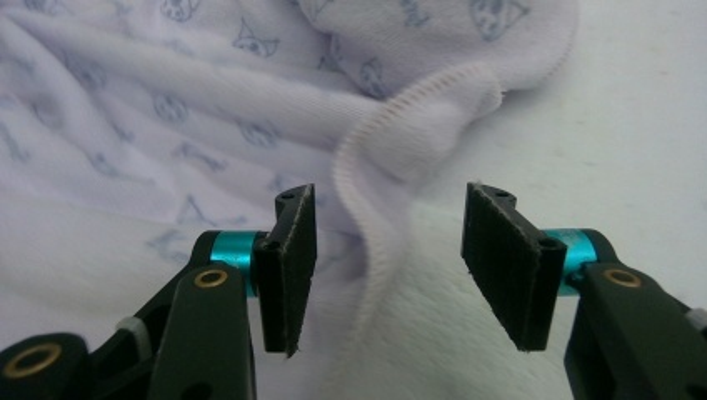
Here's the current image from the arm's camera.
At what distance from the camera does the surface at (639, 294) appear, in cm? 6.2 centimeters
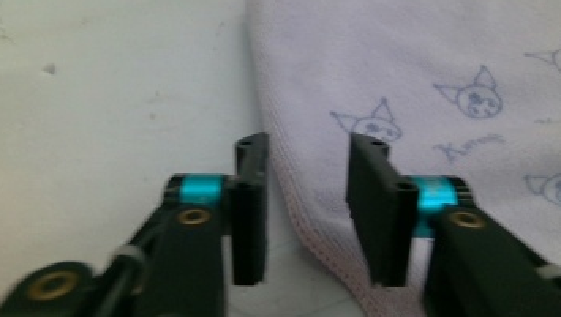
At what distance from the camera does the surface at (394, 248) appear, in cm? 7.6 centimeters
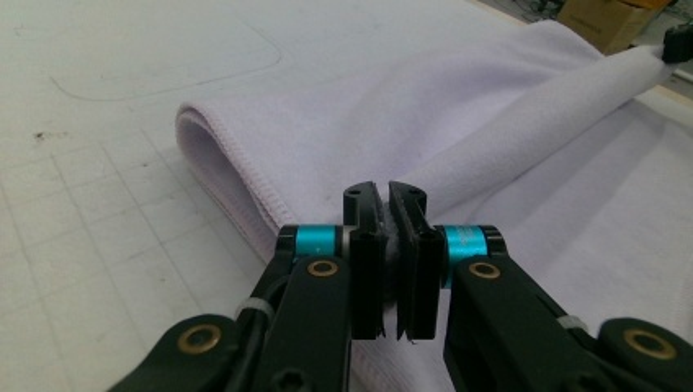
At what distance from the camera does the surface at (71, 226) appear, in cm? 13.8 centimeters
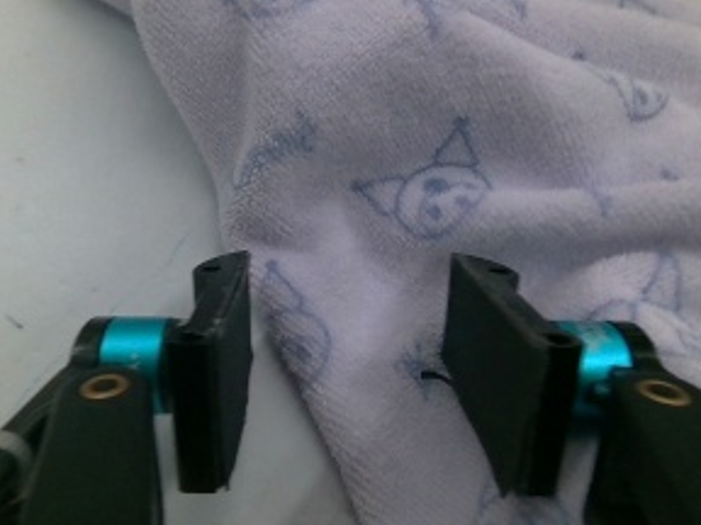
At what distance from the camera does the surface at (334, 122) appear, in cm? 9.7 centimeters
